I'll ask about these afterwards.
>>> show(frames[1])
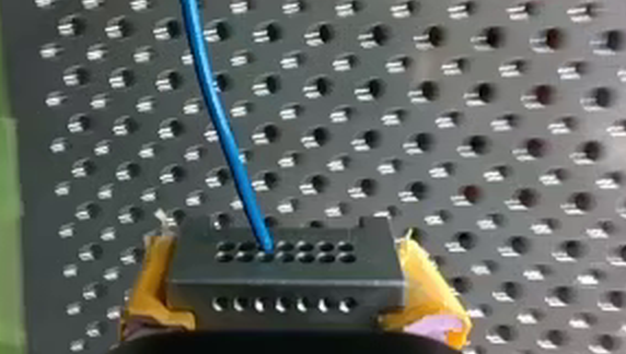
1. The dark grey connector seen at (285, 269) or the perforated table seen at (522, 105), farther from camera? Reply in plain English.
I think the perforated table.
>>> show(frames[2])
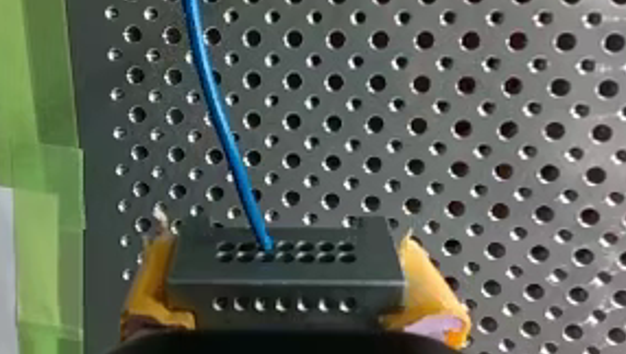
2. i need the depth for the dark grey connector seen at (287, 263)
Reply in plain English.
The dark grey connector seen at (287, 263) sits about 11.3 cm away.
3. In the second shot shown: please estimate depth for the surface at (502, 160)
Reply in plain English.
Depth: 31.4 cm.
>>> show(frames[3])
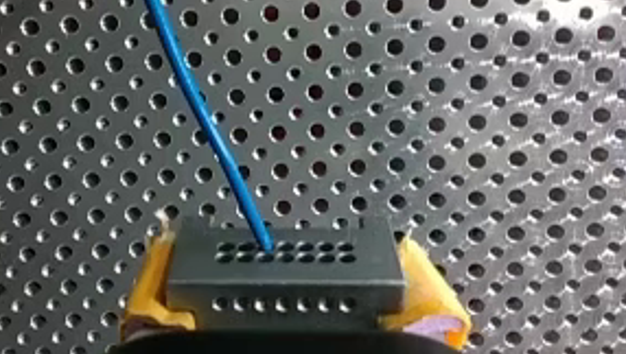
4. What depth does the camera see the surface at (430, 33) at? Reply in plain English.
The surface at (430, 33) sits about 32.5 cm away.
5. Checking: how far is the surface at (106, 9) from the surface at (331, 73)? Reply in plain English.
11.6 cm
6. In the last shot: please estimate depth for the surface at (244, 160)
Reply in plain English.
34.0 cm or so.
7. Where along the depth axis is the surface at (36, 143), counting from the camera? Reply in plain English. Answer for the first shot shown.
That's 27.8 cm.
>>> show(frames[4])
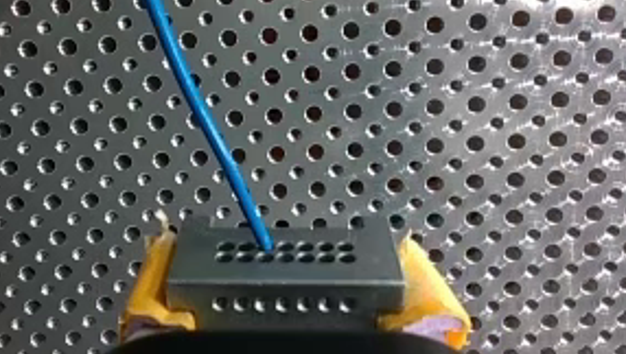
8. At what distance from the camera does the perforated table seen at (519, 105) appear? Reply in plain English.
Maybe 33.6 cm.
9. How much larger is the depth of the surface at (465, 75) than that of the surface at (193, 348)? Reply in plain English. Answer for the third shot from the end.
The gap is 22.4 cm.
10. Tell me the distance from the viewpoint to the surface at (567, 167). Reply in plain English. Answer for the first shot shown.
25.2 cm.
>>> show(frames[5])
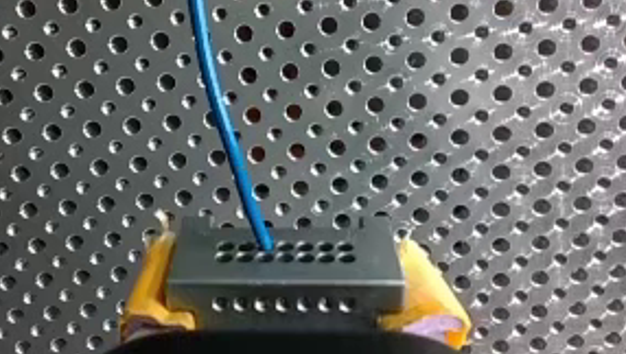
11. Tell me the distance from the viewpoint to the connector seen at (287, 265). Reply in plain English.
I'd say 11.3 cm.
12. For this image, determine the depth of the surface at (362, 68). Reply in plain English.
Somewhere near 31.6 cm.
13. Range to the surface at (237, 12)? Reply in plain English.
Around 30.6 cm.
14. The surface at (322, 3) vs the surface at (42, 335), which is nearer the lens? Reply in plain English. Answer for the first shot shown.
Looks like the surface at (322, 3).
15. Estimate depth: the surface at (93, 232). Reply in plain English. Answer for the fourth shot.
About 35.2 cm.
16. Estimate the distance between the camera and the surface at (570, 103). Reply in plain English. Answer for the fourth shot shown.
Its depth is about 33.2 cm.
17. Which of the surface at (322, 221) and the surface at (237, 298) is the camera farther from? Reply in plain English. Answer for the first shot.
I'd go with the surface at (322, 221).
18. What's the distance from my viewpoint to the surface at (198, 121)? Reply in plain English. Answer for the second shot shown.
The depth is 32.7 cm.
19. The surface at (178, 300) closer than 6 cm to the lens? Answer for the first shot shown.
no
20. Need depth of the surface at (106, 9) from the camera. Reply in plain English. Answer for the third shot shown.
I'd estimate 32.0 cm.
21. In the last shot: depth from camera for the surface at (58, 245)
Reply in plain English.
The camera is 34.1 cm from the surface at (58, 245).
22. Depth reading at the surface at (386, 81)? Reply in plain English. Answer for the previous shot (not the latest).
Approximately 32.8 cm.
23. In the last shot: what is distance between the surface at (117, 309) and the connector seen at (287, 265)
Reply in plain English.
I get 26.9 cm.
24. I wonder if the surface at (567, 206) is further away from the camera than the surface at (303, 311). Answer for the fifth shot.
yes
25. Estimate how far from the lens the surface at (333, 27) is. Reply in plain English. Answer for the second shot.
It's roughly 30.6 cm from the lens.
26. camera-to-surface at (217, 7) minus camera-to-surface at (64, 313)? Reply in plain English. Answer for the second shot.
About -6.1 cm.
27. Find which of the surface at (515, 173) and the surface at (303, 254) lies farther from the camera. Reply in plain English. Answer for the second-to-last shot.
Farther: the surface at (515, 173)
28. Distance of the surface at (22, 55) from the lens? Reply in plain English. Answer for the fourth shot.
The camera is 32.2 cm from the surface at (22, 55).
